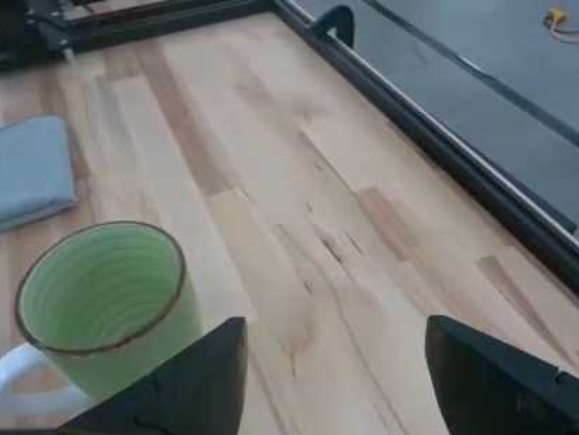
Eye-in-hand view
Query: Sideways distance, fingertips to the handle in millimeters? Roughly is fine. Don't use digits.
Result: left one hundred sixty-two millimetres
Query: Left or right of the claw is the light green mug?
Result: left
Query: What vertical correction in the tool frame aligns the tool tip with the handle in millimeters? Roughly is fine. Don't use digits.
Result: down one hundred thirty-nine millimetres
